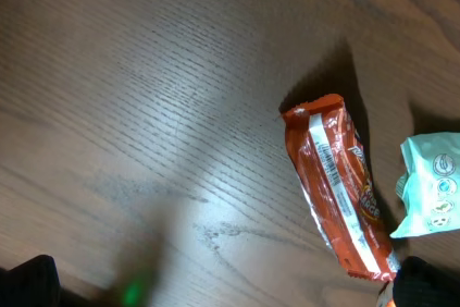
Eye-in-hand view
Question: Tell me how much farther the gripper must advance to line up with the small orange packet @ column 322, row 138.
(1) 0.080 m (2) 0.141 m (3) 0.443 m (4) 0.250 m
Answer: 2

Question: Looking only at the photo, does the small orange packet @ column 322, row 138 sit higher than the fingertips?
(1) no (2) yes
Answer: 2

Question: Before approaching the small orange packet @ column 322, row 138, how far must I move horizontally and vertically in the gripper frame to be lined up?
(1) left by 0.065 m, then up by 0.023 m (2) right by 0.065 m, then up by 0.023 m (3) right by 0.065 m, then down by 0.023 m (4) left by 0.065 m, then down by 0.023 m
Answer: 3

